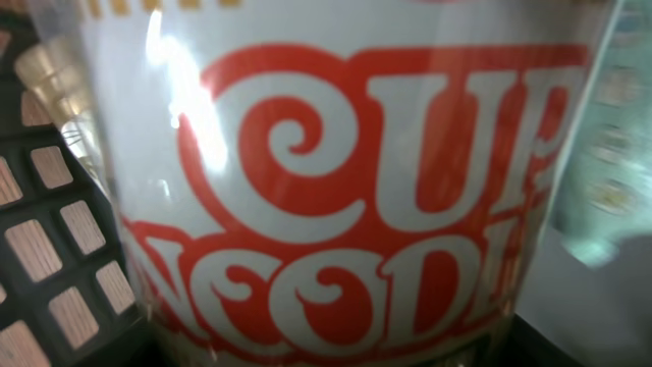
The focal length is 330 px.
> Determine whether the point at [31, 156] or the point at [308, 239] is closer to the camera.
The point at [308, 239] is closest.
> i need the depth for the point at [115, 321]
Depth: 6.7 inches.
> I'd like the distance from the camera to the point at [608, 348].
Its depth is about 6.5 inches.
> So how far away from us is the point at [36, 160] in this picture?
It's roughly 6.0 inches from the lens.
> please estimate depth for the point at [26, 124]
Looks like 5.9 inches.
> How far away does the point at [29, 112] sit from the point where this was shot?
5.8 inches.
